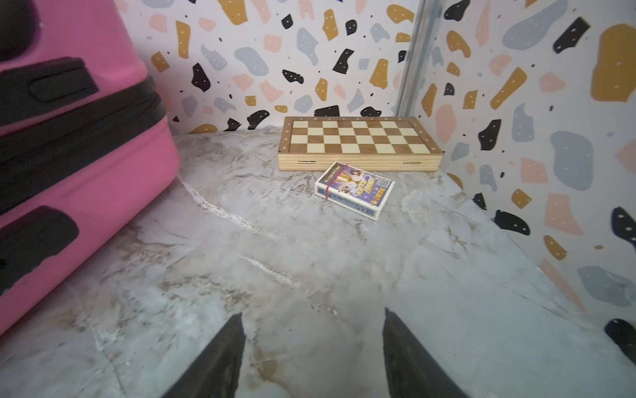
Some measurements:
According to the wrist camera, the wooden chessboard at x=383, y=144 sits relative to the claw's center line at 0.4 cm up.
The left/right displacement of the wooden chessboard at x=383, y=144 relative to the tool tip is 10.2 cm right.
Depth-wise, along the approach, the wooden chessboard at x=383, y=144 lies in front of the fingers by 27.3 cm.
